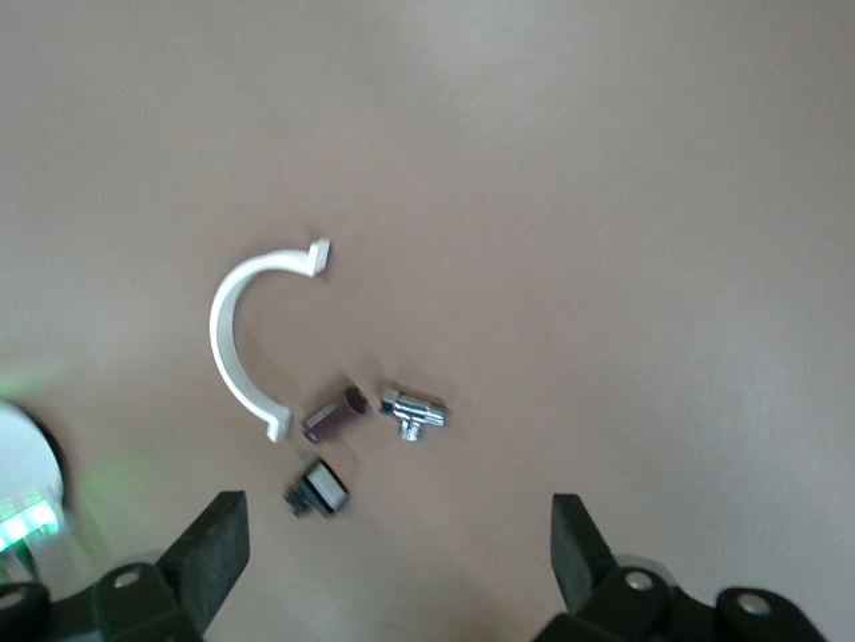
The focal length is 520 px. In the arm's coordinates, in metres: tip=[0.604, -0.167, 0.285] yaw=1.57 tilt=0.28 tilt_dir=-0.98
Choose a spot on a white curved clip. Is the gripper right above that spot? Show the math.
White curved clip: pixel (223, 332)
Spot straight below the gripper: (499, 318)
Error right in the picture ≈ -0.264 m
Error up in the picture ≈ -0.022 m
Picture right, in the arm's axes = (cos(yaw), sin(yaw)) = (cos(1.57), sin(1.57)) = (0.001, 1.000)
Picture up, in the arm's axes = (-sin(yaw), cos(yaw)) = (-1.000, 0.001)
Move = error right × picture right + error up × picture up = -0.264 × (0.001, 1.000) + (-0.022) × (-1.000, 0.001) = (0.022, -0.264) m
Target = tip + move = (0.604, -0.167) + (0.022, -0.264) = (0.626, -0.431) m
Distance to move = √(0.022² + (-0.264)²) = 0.265 m
Lined up (within 0.02 m)? 0.265 ≥ 0.02, so no
